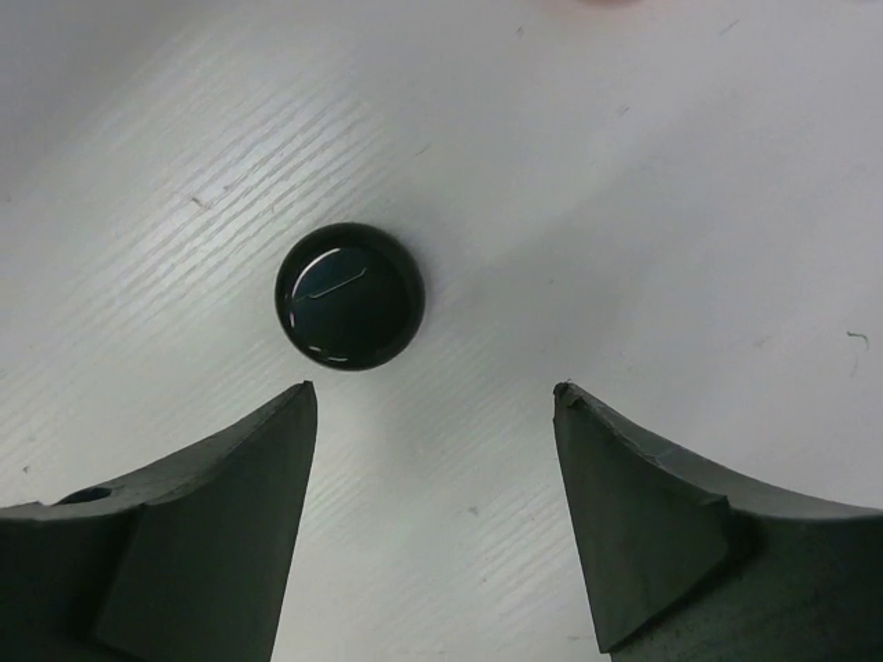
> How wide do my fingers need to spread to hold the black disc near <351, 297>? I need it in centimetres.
about 4.7 centimetres
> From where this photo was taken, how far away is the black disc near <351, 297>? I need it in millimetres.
about 170 millimetres
